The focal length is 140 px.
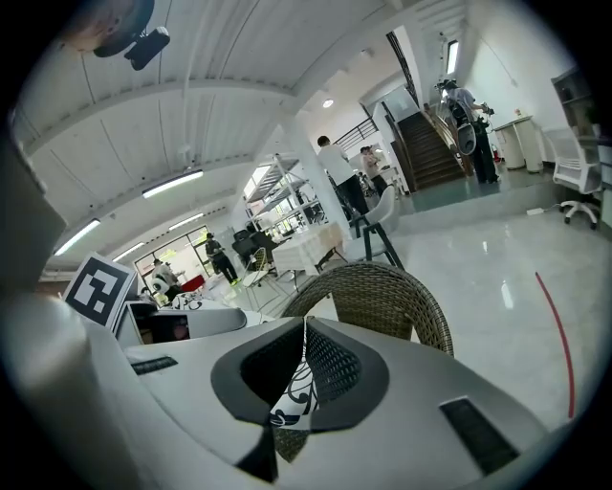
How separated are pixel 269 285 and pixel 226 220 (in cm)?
375.0

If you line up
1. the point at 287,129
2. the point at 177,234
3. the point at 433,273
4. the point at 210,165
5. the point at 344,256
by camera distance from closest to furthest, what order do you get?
the point at 433,273, the point at 344,256, the point at 287,129, the point at 210,165, the point at 177,234

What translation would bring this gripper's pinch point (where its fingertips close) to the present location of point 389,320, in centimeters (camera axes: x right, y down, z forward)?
(20.9, 13.1, 19.3)

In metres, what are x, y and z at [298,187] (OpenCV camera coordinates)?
(-0.138, -1.073, 2.591)

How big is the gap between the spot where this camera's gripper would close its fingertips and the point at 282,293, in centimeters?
198.9

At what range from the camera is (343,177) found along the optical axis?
2101 mm

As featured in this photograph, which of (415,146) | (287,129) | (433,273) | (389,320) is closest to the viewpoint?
(389,320)

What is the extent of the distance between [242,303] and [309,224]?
1.729m

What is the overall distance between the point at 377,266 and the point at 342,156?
7.567 feet

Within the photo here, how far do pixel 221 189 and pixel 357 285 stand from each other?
4831 millimetres

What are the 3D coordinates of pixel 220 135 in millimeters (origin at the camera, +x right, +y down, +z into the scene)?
(-1504, -1913, 1957)

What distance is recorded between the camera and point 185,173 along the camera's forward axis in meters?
2.091

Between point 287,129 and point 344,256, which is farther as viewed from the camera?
point 287,129

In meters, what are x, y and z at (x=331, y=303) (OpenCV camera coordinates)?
(0.236, 0.559, 1.294)

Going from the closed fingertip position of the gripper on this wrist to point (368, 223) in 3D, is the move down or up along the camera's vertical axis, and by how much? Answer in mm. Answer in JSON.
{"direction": "up", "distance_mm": 245}

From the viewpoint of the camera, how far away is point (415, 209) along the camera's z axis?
1.781 metres

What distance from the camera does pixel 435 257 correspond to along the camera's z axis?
1104 millimetres

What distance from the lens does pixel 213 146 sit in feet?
7.021

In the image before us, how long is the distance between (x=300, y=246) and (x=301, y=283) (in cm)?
92.2

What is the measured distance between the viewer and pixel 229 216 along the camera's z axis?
4.986 m

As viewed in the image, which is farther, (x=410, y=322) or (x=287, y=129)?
(x=287, y=129)

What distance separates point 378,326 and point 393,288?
138mm

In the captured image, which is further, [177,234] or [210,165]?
[177,234]

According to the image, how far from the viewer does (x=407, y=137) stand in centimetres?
375.7

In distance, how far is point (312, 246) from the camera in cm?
127.2

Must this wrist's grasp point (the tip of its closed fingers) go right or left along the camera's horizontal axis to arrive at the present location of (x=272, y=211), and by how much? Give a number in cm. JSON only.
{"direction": "left", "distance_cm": 72.6}

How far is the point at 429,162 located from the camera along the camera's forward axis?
9.240 feet
